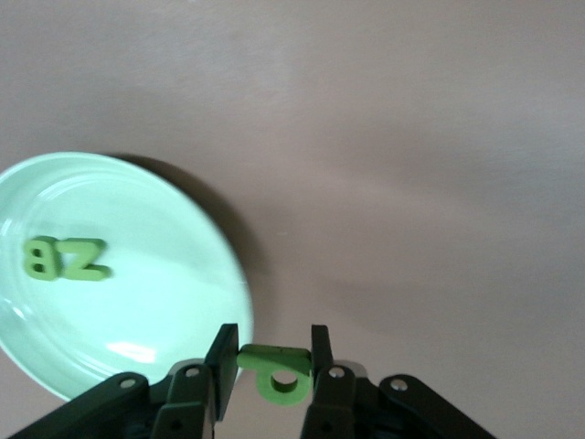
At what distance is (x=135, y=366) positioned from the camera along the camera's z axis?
274mm

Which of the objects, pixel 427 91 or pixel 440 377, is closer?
pixel 427 91

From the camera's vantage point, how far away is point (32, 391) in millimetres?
307

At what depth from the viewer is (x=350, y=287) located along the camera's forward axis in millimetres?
234

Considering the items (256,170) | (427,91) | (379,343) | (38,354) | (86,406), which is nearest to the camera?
(86,406)

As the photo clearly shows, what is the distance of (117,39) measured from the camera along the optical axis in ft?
0.671

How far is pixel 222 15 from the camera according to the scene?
19.3 centimetres

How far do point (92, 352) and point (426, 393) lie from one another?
267 mm

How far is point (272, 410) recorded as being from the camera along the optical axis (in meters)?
0.277

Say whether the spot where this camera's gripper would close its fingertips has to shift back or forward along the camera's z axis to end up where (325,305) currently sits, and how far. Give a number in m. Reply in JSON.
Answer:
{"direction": "forward", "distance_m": 0.077}

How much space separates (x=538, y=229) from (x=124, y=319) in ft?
0.935

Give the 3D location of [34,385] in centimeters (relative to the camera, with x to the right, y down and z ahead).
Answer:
(-22.6, 14.0, 30.4)

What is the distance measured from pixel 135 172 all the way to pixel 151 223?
4.5 cm

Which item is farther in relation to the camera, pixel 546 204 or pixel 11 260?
pixel 11 260

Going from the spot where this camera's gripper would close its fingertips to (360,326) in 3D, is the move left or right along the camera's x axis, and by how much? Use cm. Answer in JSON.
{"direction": "right", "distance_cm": 5.5}

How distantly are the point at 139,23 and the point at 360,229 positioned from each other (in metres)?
0.176

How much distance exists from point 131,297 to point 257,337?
0.317 ft

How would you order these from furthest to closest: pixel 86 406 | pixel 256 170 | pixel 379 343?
pixel 379 343 > pixel 256 170 > pixel 86 406

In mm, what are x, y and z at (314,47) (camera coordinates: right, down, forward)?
(11, -96, 192)

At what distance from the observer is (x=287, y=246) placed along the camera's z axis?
9.09 inches

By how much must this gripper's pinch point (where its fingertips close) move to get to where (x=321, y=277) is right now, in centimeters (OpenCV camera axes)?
(2.7, -2.7, 7.0)

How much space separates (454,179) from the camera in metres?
0.204

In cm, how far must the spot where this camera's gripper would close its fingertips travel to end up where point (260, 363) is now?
1.8

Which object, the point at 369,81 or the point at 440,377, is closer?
the point at 369,81

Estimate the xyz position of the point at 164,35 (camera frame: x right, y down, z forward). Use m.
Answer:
(-0.075, -0.107, 0.200)

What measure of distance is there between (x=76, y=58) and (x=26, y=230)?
0.412 feet

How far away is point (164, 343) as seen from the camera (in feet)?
0.868
